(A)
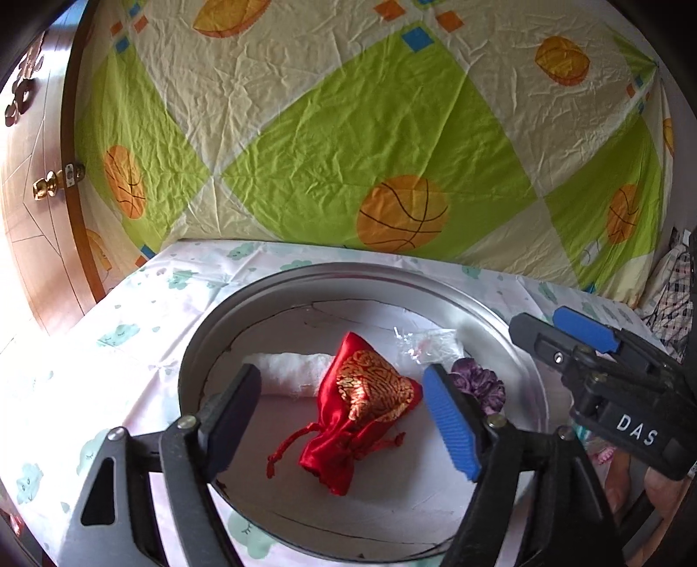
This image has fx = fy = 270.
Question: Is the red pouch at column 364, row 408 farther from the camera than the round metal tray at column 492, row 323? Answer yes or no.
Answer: No

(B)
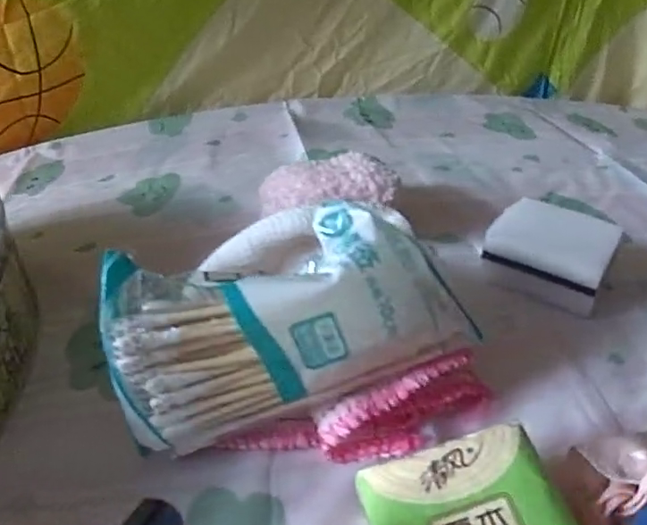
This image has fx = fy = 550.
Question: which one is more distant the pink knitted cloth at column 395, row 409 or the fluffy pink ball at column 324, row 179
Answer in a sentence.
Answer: Of the pink knitted cloth at column 395, row 409 and the fluffy pink ball at column 324, row 179, the more remote from the camera is the fluffy pink ball.

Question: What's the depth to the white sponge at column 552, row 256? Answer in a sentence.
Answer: In this image, the depth of the white sponge at column 552, row 256 is roughly 227mm.

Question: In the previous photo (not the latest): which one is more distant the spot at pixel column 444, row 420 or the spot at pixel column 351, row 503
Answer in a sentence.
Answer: Ranking the spot at pixel column 444, row 420 and the spot at pixel column 351, row 503 by depth, the farther comes out as the spot at pixel column 351, row 503.

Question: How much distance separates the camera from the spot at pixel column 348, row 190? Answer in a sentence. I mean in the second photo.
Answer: The depth of the spot at pixel column 348, row 190 is 260mm.

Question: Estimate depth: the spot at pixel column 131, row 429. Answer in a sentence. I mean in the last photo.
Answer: In camera coordinates, the spot at pixel column 131, row 429 has a depth of 168mm.

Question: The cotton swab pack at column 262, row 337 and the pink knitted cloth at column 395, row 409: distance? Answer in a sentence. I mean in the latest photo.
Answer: A straight line from the cotton swab pack at column 262, row 337 to the pink knitted cloth at column 395, row 409 would be 52mm long.

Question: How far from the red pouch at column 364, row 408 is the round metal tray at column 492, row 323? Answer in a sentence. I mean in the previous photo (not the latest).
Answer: Taking depth into account, the round metal tray at column 492, row 323 and the red pouch at column 364, row 408 are 149mm apart.

